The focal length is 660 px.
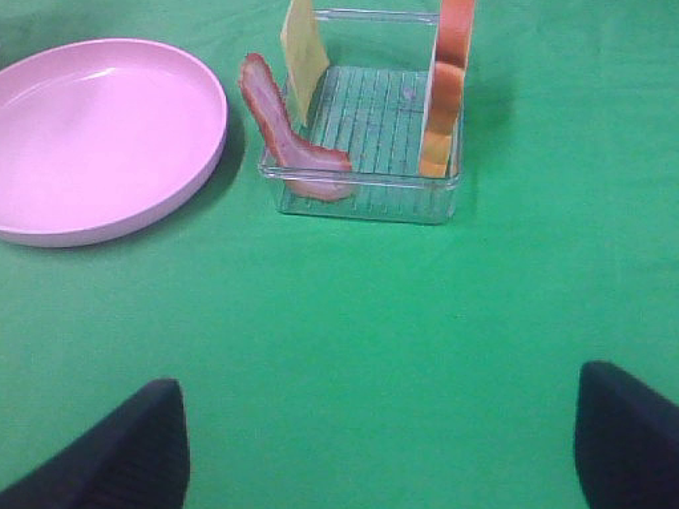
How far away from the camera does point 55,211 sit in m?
0.464

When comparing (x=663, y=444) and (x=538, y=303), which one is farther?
(x=538, y=303)

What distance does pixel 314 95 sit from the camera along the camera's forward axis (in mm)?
541

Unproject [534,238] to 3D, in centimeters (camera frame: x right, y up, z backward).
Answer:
(13.0, 1.1, -43.8)

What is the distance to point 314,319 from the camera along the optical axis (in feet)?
1.340

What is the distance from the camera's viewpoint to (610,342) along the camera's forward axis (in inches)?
15.23

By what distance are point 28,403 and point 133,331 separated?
0.066 meters

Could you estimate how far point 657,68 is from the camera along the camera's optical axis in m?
0.540

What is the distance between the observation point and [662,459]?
89 mm

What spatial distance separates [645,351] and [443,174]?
0.569 ft

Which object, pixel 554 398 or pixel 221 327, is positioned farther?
pixel 221 327

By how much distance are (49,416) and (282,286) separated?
14.8cm

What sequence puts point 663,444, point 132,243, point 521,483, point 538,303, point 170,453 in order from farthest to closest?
point 132,243
point 538,303
point 521,483
point 170,453
point 663,444

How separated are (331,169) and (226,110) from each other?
0.094 meters

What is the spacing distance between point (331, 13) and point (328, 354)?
0.957ft

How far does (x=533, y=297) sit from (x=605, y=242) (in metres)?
0.068

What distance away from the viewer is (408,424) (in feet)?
1.192

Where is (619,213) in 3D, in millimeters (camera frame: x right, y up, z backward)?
(192, 28, -448)

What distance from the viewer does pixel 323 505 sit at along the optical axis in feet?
1.118

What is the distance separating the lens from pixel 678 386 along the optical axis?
14.47 inches

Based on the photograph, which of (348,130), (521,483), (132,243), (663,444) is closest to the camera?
(663,444)

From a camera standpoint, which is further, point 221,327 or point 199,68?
point 199,68

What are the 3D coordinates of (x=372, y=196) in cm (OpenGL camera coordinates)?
(2.3, 4.0, -45.1)
